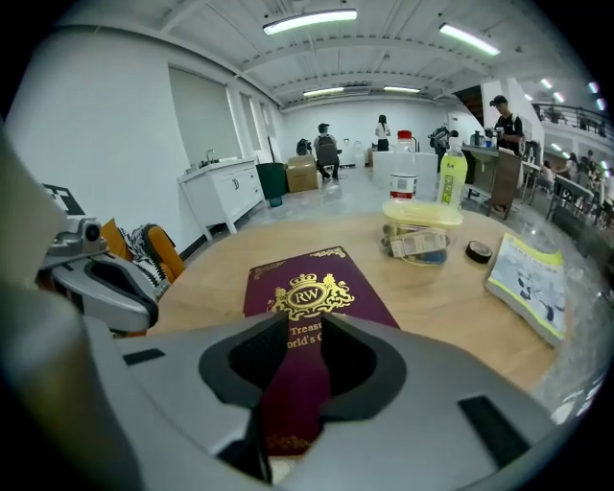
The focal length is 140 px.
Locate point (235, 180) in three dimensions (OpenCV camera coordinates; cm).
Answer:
(-81.6, -72.1, 153.9)

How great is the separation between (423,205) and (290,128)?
585.6cm

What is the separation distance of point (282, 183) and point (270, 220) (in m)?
1.11

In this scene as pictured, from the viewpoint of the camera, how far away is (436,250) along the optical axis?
196 mm

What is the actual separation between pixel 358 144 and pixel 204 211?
5333 mm

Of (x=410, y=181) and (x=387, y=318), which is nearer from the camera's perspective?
(x=387, y=318)

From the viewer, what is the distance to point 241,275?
11.14 inches

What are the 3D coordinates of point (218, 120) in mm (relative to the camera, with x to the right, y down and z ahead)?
(-1493, -2103, 1830)

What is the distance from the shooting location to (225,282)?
27.2cm

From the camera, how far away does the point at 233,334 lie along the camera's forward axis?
6.3cm

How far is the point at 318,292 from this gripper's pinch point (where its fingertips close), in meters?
0.06

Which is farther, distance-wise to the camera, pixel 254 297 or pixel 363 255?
pixel 363 255

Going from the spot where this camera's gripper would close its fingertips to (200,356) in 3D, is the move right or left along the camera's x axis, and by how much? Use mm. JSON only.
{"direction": "left", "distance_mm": 34}

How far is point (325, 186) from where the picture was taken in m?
2.82

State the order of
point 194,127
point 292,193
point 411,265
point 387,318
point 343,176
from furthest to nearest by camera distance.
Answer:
1. point 343,176
2. point 292,193
3. point 194,127
4. point 411,265
5. point 387,318

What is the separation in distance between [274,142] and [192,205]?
3.71 m

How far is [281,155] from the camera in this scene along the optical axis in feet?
14.54

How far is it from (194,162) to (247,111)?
2.33 metres

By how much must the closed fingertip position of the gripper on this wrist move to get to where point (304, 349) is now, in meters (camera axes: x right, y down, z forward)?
(0.007, 0.043, 0.004)

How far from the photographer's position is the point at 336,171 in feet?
10.72

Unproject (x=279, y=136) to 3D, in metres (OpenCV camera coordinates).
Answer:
(-0.829, -3.493, 4.143)

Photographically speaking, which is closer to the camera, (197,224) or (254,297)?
(254,297)

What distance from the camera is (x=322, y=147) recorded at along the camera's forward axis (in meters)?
2.68

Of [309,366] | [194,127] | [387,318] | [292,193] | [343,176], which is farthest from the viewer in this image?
[343,176]

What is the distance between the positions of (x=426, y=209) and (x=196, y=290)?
47.7 centimetres

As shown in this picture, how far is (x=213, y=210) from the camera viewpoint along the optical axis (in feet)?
4.55

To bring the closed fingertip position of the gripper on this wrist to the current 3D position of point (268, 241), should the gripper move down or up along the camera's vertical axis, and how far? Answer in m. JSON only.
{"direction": "up", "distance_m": 0.054}
